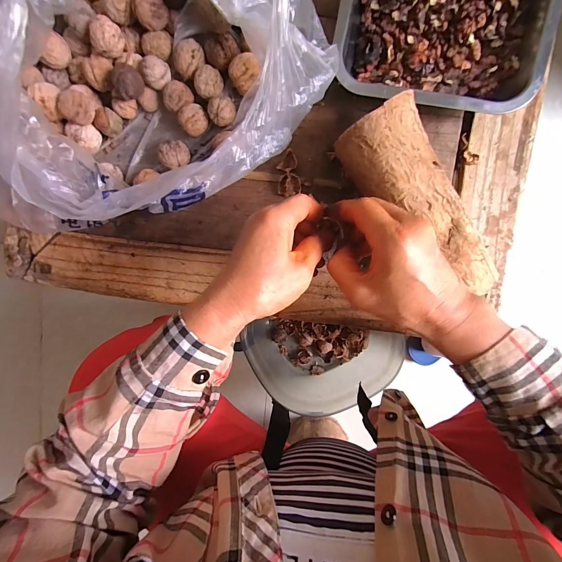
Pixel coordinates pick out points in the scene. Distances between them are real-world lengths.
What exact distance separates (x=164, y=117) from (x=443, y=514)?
18.20 inches

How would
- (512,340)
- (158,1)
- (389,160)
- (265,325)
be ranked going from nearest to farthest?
(512,340) < (389,160) < (158,1) < (265,325)

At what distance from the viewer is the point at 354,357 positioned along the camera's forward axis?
0.692 metres

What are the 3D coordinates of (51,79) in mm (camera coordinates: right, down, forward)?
(-265, -232, 337)

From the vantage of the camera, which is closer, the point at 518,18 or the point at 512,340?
the point at 512,340

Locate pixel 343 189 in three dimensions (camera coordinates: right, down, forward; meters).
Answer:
(0.074, -0.108, 0.346)

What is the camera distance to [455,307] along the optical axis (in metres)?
0.214

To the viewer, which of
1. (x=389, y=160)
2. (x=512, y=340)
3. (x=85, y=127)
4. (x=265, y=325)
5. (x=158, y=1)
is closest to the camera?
(x=512, y=340)

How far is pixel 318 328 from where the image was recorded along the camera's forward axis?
2.203 feet

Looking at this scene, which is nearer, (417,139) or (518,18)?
(417,139)

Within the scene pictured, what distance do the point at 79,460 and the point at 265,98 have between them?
31.8 centimetres

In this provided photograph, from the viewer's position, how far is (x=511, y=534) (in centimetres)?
17.7

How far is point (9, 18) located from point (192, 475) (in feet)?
1.310

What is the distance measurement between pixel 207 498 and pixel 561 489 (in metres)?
0.256

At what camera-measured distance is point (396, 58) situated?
0.319m

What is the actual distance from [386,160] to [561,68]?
669mm

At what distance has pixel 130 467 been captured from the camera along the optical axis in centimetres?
21.9

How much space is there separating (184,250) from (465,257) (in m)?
0.310

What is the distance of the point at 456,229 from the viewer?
27.0 cm

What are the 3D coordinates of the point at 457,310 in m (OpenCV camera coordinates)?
(0.129, 0.022, 0.214)

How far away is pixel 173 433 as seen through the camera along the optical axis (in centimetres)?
23.1

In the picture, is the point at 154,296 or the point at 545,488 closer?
the point at 545,488

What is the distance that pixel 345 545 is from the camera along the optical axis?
19.2 cm
